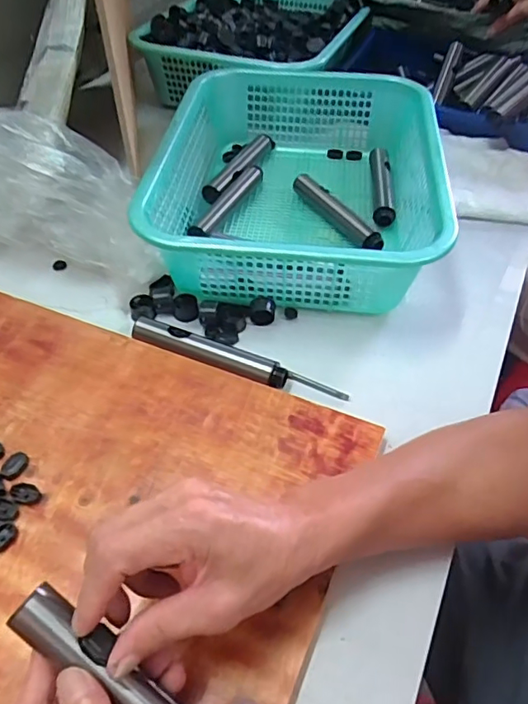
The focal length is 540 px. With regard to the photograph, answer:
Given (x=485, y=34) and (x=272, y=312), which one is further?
(x=485, y=34)

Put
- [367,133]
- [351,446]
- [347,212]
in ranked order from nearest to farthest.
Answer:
[351,446] → [347,212] → [367,133]

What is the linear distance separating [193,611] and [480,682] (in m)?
0.34

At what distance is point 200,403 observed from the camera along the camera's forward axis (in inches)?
18.08

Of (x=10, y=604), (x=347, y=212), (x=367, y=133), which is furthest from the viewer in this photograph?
(x=367, y=133)

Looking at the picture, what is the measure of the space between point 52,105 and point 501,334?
1.758 ft

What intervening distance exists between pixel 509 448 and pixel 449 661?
0.25 meters

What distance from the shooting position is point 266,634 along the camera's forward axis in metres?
0.34

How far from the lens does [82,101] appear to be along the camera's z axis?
0.84m

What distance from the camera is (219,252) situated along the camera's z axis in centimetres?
48.3

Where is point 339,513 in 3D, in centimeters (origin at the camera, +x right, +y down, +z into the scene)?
(4.7, 10.0, 33.3)

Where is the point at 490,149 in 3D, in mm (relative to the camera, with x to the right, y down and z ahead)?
(293, -262, 692)

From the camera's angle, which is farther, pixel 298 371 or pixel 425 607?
pixel 298 371

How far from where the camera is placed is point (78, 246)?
0.55 metres

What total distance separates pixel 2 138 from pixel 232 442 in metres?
0.38

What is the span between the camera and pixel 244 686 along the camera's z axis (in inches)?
12.59

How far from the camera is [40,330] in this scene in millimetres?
511

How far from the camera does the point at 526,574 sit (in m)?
0.49

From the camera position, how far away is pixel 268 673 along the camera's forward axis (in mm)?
324

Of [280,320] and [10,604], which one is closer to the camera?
[10,604]

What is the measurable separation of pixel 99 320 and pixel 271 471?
250 millimetres

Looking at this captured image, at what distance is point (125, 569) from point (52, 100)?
53.8 centimetres

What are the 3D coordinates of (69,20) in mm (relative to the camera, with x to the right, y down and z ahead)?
(-215, -367, 592)
